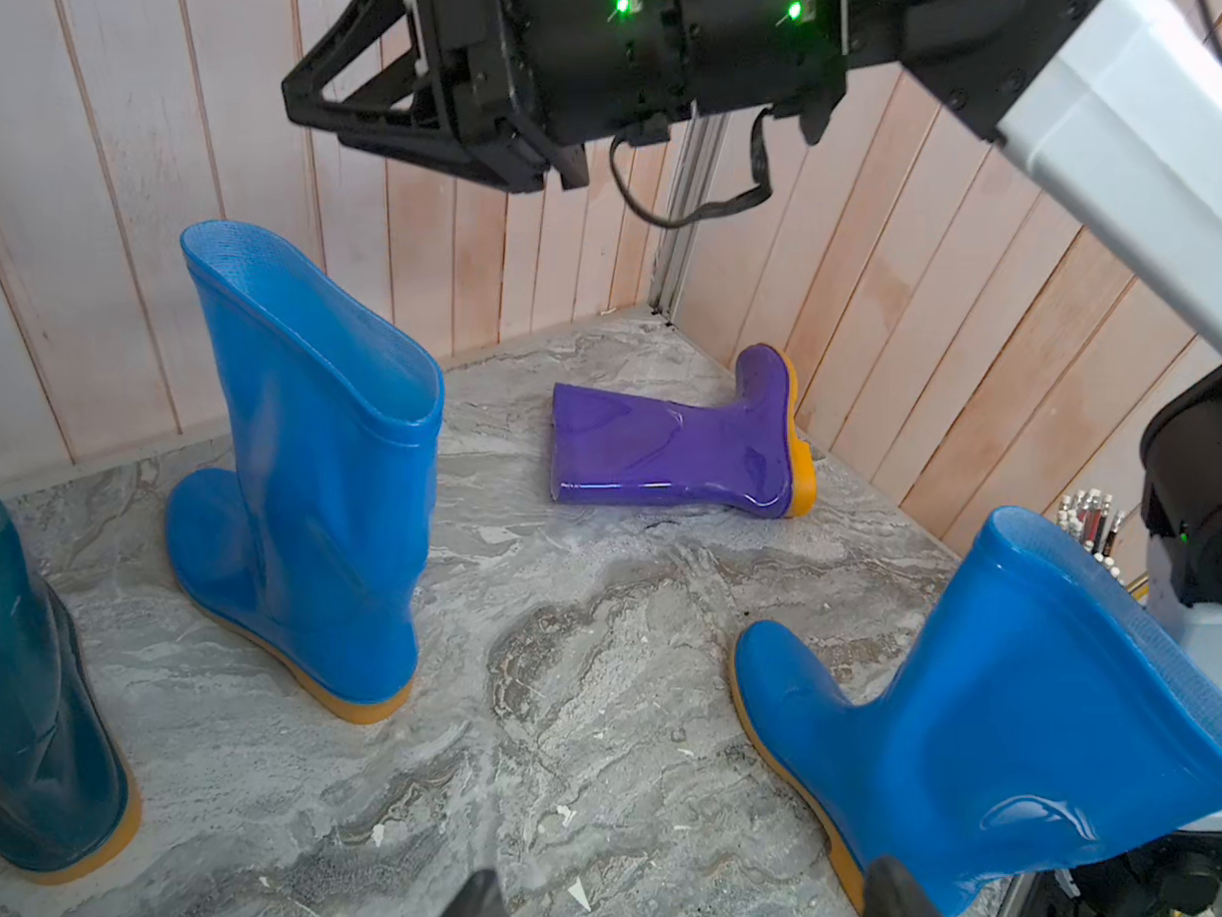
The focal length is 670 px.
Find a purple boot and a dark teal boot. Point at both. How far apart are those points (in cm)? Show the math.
Purple boot: at (638, 451), depth: about 66.5 cm
Dark teal boot: at (33, 754), depth: about 27.7 cm
Offset in the image plane: about 26.7 cm
Depth offset = 66.5 - 27.7 = 38.8 cm
Straight-line distance = sqrt(offset in the image plane^2 + depth offset^2) = sqrt(26.7^2 + 38.8^2) = 47.1 cm
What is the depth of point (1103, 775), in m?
0.333
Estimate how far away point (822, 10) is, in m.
0.227
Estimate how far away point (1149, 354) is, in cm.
65.8
